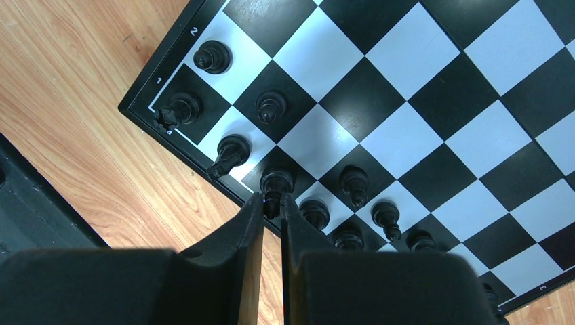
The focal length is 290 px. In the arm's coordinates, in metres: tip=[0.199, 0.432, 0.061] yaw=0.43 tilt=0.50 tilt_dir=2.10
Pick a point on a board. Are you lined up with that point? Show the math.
Board: at (426, 84)
Spot straight below the gripper: (275, 187)
Offset right in the image: about 0.075 m
Offset up in the image: about 0.056 m
Image right, in the arm's axes = (cos(yaw), sin(yaw)) = (cos(0.43), sin(0.43)) = (0.909, 0.417)
Image up, in the arm's axes = (-sin(yaw), cos(yaw)) = (-0.417, 0.909)
Move = offset right * image right + offset up * image up = 0.075 * (0.909, 0.417) + 0.056 * (-0.417, 0.909) = (0.045, 0.082) m
Target = tip + move = (0.199, 0.432) + (0.045, 0.082) = (0.244, 0.514) m
Length of the move = sqrt(0.045^2 + 0.082^2) = 0.094 m
Lined up (within 0.02 m)? 0.094 >= 0.02, so no
